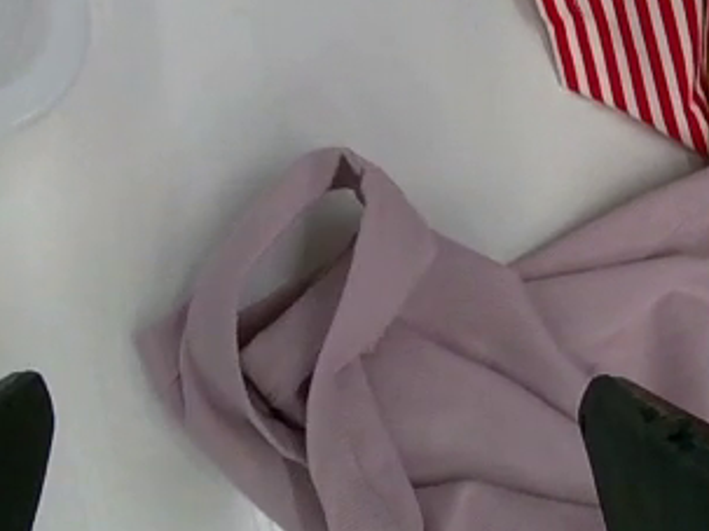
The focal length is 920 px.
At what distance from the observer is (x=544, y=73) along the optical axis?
1.374ft

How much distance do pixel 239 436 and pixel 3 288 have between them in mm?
107

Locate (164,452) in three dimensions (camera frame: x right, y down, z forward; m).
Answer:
(-0.073, 0.072, 0.346)

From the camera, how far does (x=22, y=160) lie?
14.02 inches

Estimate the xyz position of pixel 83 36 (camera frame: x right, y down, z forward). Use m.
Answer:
(-0.080, -0.068, 0.269)

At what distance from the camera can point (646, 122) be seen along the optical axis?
0.417m

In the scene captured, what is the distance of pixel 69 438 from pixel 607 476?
24.7cm

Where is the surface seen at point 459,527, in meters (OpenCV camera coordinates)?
(0.039, 0.099, 0.341)

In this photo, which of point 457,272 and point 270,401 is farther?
point 457,272

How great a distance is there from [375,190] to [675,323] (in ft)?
0.544

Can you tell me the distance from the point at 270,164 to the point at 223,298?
7.5cm

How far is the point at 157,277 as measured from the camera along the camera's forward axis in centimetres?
35.9

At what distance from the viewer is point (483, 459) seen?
0.361 metres

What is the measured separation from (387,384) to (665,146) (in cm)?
18.0

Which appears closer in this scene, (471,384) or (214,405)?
(214,405)

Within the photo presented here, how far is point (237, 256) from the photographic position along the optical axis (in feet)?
1.089

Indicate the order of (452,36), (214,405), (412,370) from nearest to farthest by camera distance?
1. (214,405)
2. (412,370)
3. (452,36)

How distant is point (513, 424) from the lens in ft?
1.201

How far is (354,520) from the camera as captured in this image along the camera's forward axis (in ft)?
1.060

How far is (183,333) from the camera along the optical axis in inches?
13.20

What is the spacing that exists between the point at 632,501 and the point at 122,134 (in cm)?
28.4

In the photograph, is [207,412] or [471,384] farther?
[471,384]

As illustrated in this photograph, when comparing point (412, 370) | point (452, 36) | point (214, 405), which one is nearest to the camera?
point (214, 405)
